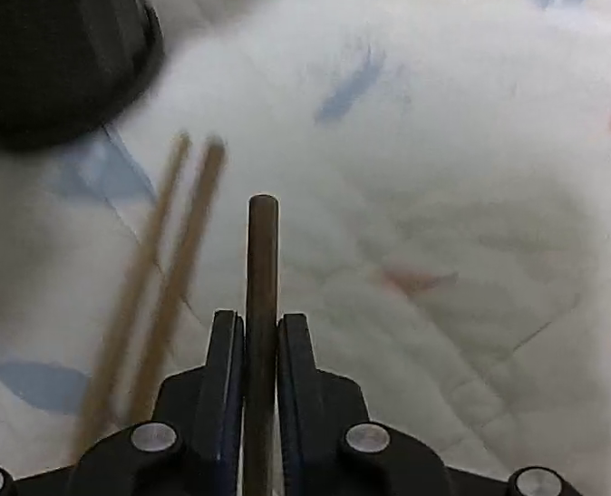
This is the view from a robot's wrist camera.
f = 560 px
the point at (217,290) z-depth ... 19.9cm
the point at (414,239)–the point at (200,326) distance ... 8.6cm
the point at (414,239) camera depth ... 21.1cm
